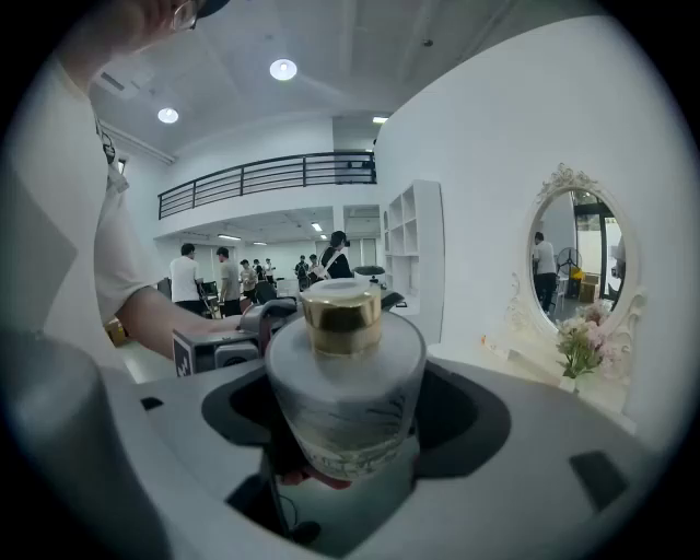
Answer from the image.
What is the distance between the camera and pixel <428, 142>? 1.20 m
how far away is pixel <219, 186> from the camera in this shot 3.02 m
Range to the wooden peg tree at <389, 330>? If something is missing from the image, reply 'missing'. missing
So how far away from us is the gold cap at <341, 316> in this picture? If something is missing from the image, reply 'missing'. 0.07 m
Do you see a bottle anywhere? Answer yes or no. yes
